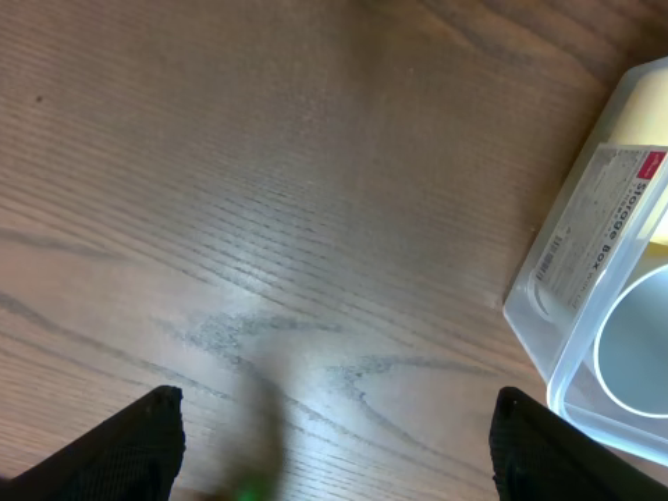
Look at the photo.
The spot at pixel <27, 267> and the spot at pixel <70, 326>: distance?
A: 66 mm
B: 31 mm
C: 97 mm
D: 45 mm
D

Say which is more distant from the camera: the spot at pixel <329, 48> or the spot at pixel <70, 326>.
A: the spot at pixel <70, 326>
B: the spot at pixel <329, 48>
A

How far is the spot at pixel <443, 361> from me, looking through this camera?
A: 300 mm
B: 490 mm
A

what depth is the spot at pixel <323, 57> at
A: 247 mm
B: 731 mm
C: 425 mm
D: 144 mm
A

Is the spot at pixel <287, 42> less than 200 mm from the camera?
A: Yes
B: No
B

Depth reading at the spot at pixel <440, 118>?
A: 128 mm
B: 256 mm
B

